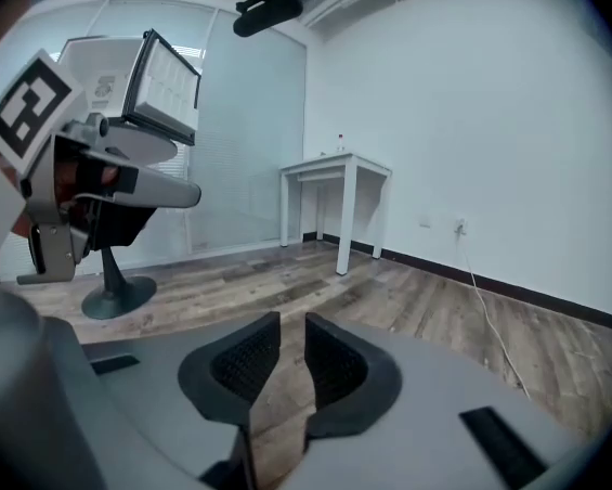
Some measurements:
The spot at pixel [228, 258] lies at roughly 47.4 in from the camera.
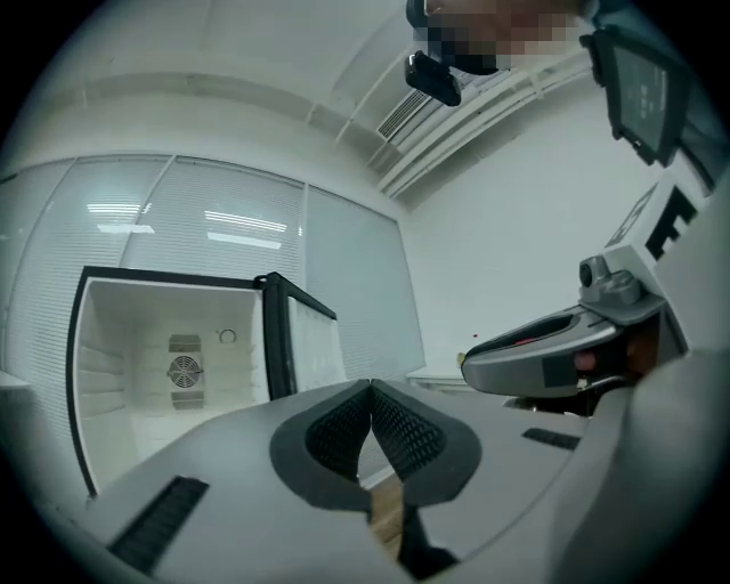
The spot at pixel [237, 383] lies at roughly 14.9 in from the camera.
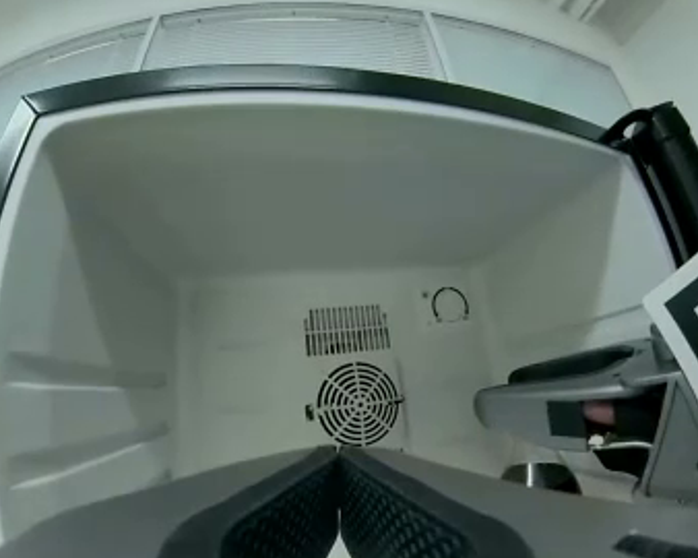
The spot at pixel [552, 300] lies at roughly 10.4 in from the camera.
